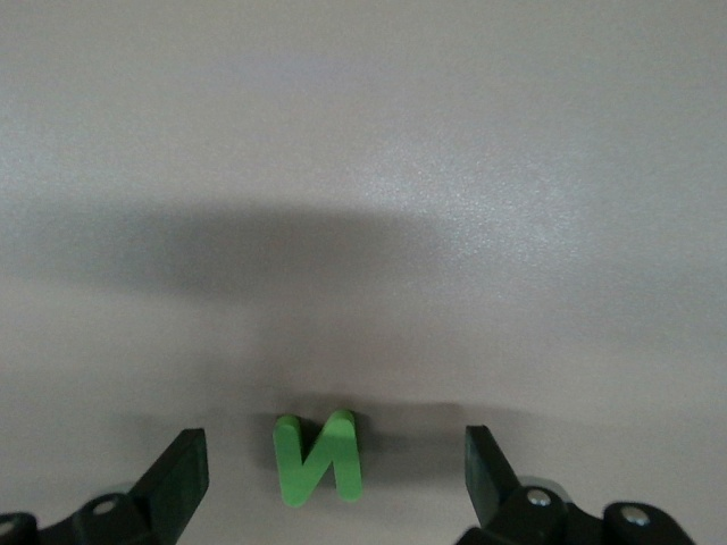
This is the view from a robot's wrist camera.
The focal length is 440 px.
From where this photo was taken, how far away is the green N-shaped letter?
A: 10 centimetres B: 16 centimetres C: 6 centimetres D: 4 centimetres

B

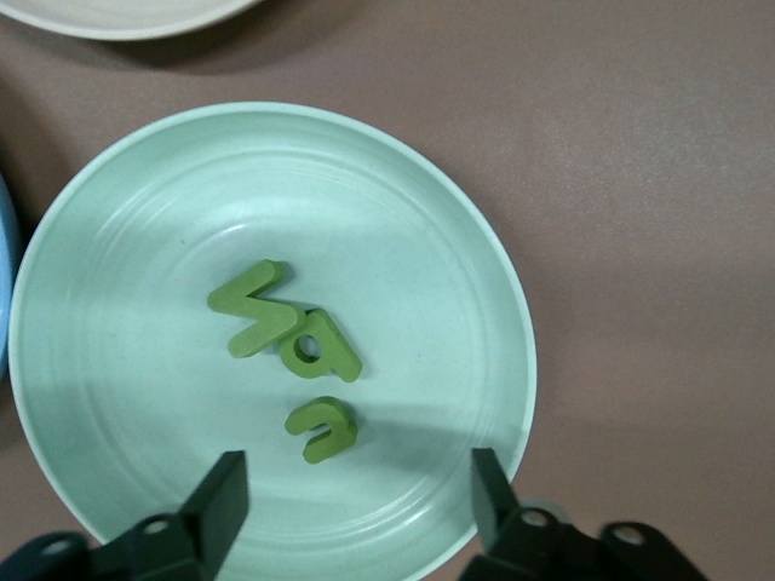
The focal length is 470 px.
From where this photo was taken, how far away is the green N-shaped letter at [235, 299]?
A: 18 centimetres B: 8 centimetres C: 27 centimetres D: 12 centimetres

A

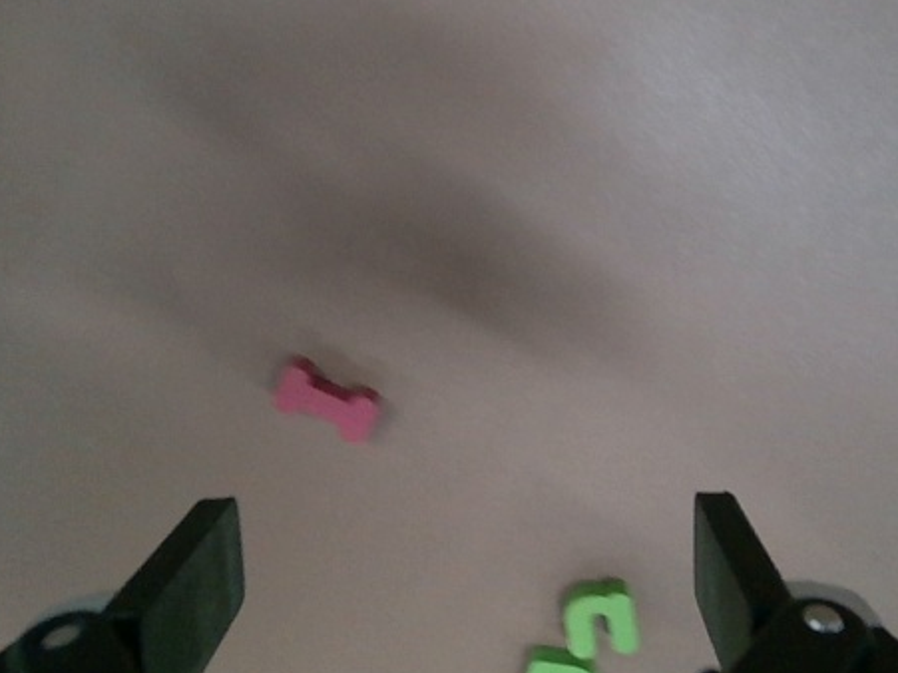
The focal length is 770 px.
From where this photo was taken, how far away is the green N-shaped letter at [592, 600]?
A: 26 centimetres B: 46 centimetres C: 15 centimetres D: 82 centimetres

A

